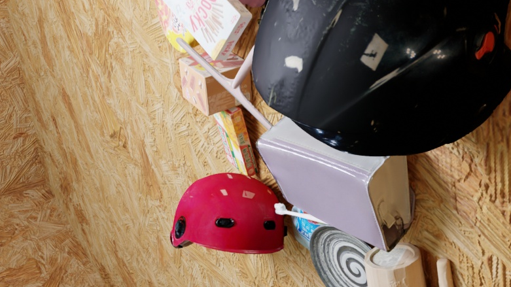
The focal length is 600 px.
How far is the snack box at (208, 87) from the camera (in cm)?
107.4
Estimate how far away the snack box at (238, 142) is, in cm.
113.4
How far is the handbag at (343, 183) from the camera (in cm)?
82.8
